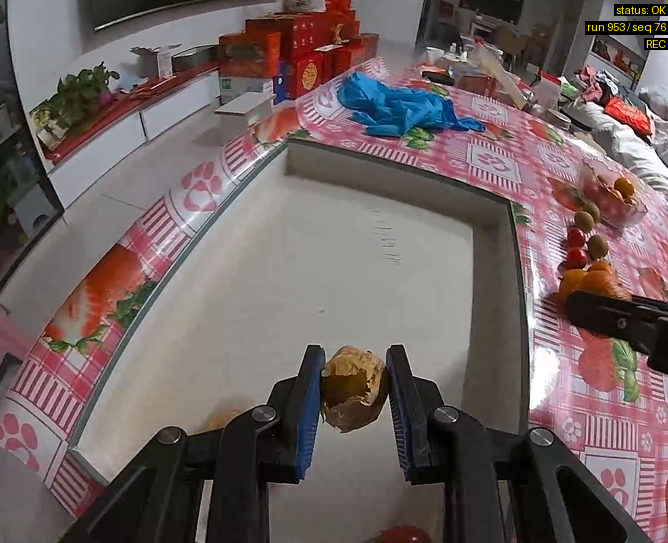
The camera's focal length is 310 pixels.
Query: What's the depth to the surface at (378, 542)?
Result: 10.8 centimetres
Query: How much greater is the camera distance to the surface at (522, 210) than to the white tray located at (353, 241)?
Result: 5.4 centimetres
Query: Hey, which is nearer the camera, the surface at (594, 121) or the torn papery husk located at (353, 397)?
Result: The torn papery husk located at (353, 397)
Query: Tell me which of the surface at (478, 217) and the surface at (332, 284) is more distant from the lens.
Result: The surface at (478, 217)
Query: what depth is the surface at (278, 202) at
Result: 26.2 centimetres
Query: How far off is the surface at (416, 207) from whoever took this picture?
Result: 26.9 centimetres
